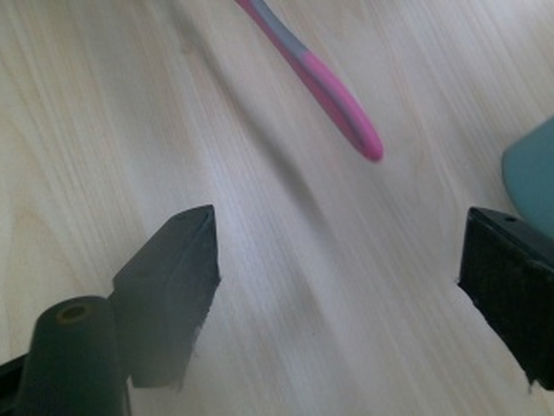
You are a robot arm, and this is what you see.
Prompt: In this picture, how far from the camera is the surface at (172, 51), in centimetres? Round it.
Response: 18 cm

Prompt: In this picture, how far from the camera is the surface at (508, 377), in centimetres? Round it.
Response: 17 cm

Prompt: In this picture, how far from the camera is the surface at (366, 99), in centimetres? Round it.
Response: 20 cm

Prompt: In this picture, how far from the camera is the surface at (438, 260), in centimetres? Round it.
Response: 18 cm

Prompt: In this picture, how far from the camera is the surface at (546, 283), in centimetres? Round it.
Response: 7 cm

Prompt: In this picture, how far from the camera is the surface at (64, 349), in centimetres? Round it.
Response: 6 cm

